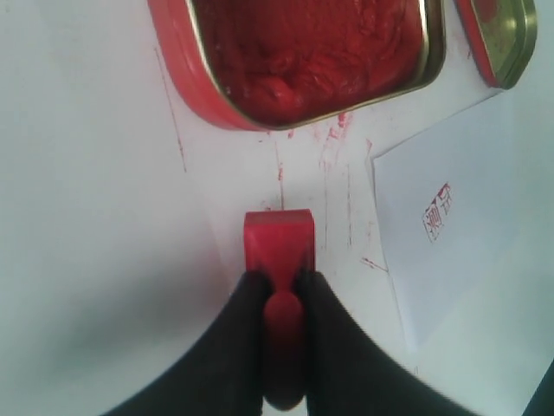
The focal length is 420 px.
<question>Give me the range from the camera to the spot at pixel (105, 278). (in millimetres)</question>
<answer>118 mm</answer>
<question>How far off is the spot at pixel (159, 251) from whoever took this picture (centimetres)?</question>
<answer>12.8 cm</answer>
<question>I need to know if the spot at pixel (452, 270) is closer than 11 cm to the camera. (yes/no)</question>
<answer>no</answer>
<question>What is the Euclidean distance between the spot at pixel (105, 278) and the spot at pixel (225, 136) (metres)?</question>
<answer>0.058 m</answer>
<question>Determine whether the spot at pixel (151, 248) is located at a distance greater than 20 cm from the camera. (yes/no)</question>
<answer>no</answer>
